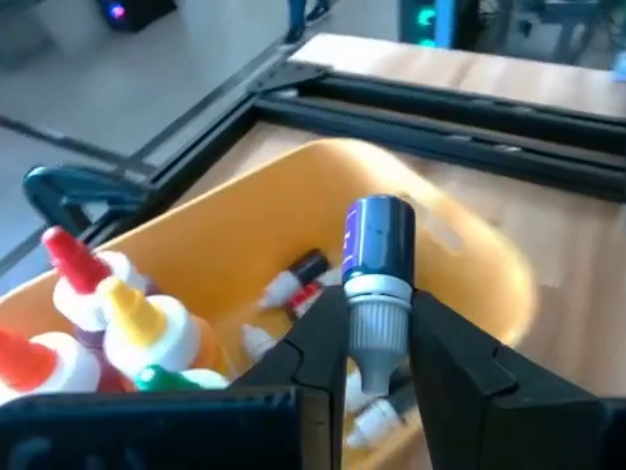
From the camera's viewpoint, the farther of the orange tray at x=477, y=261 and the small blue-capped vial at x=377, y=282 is the orange tray.
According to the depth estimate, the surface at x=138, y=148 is 201 cm from the camera.
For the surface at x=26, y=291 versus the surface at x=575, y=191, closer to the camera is the surface at x=26, y=291.
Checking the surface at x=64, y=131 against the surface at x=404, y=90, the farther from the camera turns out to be the surface at x=64, y=131.
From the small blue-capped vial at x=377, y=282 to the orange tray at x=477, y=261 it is 11 cm.
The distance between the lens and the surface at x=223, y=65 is 249 cm.
